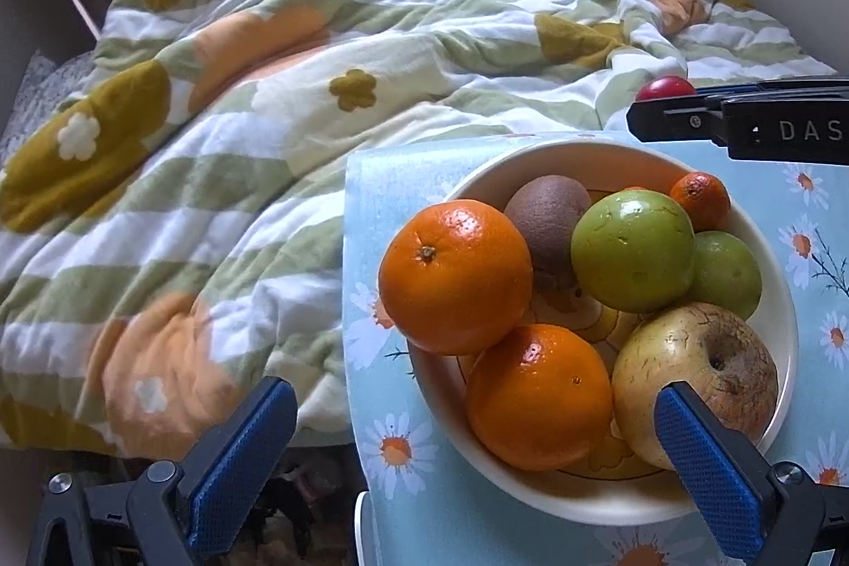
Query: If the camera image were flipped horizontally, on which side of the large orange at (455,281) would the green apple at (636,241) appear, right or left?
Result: left
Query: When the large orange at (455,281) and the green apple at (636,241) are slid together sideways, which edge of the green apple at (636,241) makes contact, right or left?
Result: left
